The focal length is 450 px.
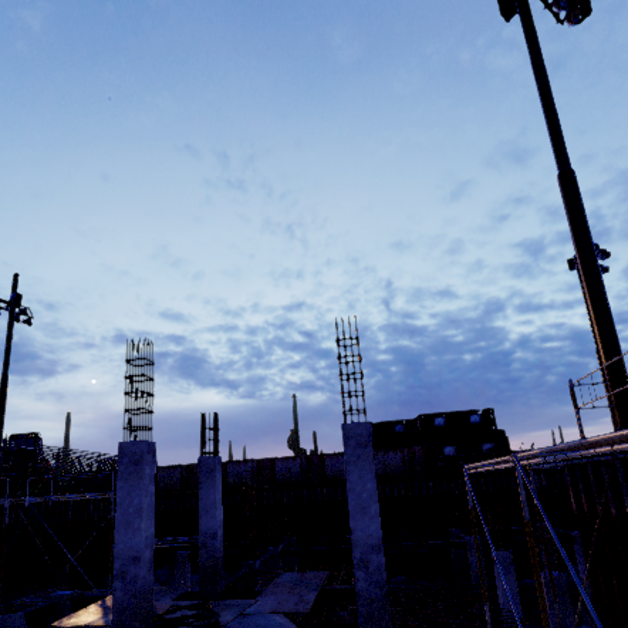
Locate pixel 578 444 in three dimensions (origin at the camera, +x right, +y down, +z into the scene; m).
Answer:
(2.96, 1.51, 5.04)

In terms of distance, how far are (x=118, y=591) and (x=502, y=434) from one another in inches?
2053

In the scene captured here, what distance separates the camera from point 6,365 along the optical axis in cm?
2177

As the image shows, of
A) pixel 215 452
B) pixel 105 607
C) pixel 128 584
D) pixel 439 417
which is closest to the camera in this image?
pixel 128 584

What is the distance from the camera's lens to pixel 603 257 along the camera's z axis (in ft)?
88.5

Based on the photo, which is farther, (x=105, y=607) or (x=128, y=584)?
(x=105, y=607)

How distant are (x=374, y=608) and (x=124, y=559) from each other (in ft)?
17.1

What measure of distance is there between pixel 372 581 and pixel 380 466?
89.7 feet

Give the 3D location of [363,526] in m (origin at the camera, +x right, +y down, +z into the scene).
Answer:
(0.96, 4.28, 8.57)

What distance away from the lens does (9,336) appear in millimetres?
22372

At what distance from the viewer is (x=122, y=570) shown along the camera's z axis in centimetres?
872

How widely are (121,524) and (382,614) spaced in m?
5.65

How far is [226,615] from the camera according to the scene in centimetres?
988

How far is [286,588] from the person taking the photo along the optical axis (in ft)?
41.5

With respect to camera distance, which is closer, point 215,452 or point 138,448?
point 138,448

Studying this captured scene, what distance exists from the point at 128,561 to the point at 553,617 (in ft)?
36.9

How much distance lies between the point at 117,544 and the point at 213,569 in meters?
5.19

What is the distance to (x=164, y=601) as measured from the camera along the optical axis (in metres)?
11.7

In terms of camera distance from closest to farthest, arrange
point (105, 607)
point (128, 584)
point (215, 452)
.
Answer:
1. point (128, 584)
2. point (105, 607)
3. point (215, 452)

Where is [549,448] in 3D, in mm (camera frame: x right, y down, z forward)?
(3051, 1808, 5844)

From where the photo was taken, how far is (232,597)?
1289 cm

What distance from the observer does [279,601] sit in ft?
36.6
